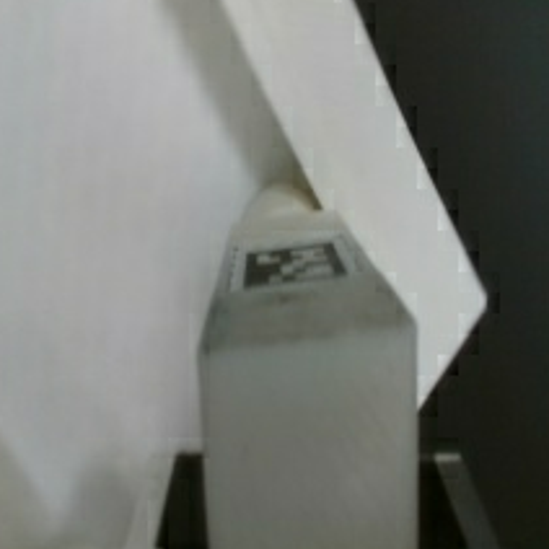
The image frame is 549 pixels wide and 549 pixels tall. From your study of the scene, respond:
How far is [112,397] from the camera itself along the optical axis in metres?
0.154

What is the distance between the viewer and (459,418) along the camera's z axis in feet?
0.543

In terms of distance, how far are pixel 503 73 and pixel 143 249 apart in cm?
13.2

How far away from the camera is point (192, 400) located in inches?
6.09

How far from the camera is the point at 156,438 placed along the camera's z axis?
0.157 meters

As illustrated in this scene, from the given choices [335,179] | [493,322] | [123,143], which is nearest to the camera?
[335,179]

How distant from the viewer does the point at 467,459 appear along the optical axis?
6.65 inches

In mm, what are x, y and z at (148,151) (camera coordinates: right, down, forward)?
(-43, -24, 140)

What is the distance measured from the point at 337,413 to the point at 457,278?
80mm

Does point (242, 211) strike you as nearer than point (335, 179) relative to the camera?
No

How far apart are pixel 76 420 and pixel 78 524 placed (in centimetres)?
2.5

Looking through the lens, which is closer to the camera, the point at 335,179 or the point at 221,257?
the point at 335,179

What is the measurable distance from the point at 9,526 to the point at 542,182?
217 millimetres

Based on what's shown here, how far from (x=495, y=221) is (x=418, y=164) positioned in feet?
0.176

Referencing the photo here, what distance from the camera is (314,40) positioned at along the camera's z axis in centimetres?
11.1

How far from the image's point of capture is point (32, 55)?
0.438ft

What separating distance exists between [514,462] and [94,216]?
6.82 inches

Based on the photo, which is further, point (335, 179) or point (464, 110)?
point (464, 110)

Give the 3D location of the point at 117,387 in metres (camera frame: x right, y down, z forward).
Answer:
(-0.058, 0.024, 0.153)

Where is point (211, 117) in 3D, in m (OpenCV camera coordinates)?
(-0.022, -0.030, 0.139)

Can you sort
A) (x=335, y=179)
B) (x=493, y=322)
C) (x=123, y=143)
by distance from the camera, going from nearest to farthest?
(x=335, y=179) < (x=123, y=143) < (x=493, y=322)

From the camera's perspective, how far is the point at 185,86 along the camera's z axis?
5.39 inches

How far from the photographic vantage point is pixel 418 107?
14.4 cm
